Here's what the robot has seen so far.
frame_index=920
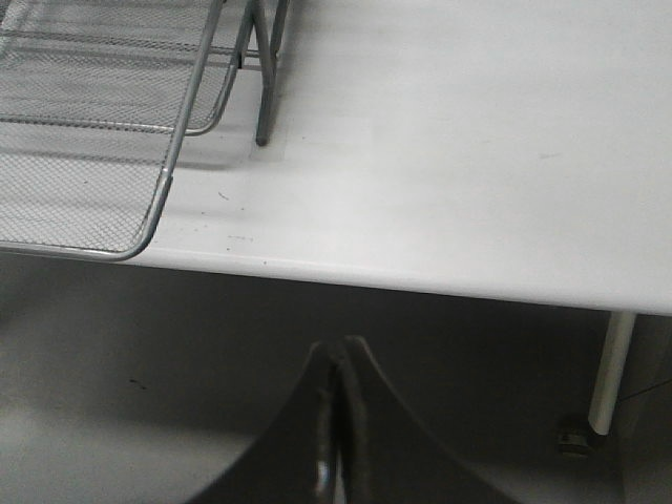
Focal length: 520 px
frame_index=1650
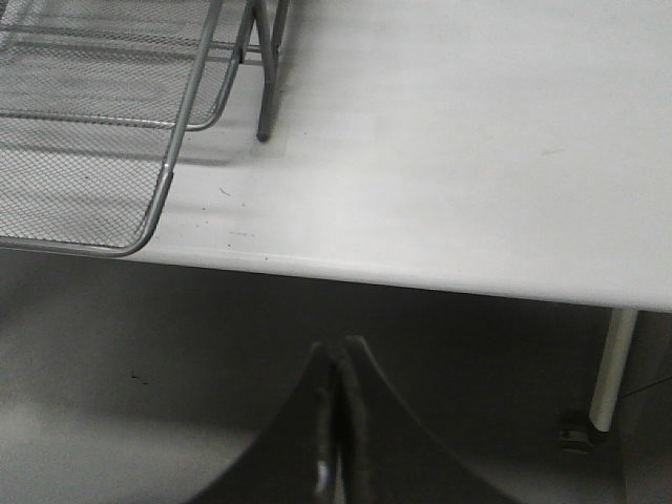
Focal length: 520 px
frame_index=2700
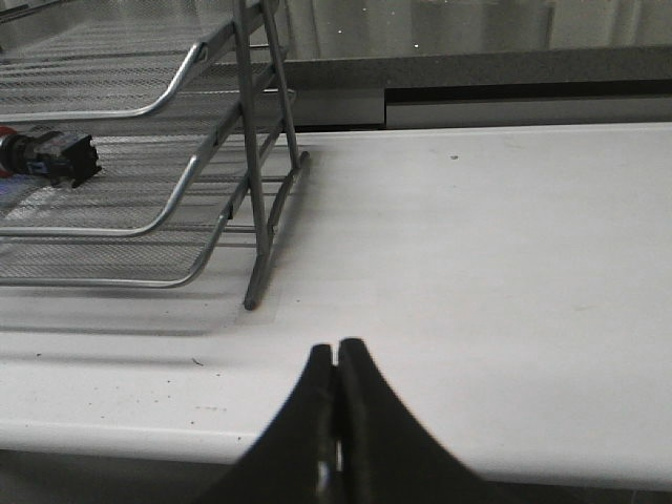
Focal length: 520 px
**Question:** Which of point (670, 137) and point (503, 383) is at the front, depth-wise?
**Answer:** point (503, 383)

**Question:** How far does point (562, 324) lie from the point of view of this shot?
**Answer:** 36.3 centimeters

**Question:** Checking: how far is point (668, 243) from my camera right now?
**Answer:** 43.7 centimeters

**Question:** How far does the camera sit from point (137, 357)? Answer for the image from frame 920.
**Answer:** 114.3 centimeters

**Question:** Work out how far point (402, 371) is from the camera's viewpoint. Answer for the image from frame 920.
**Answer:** 108.5 centimeters

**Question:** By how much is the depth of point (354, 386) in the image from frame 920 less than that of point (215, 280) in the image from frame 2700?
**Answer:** 34.2 centimeters

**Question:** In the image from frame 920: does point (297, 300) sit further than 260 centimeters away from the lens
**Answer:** no

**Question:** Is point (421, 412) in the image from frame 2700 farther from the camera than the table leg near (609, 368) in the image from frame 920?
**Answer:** no

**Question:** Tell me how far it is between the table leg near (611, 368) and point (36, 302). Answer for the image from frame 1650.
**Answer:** 119.0 centimeters

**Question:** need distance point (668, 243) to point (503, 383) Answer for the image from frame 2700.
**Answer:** 22.6 centimeters

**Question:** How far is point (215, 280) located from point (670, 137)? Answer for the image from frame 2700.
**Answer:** 54.9 centimeters

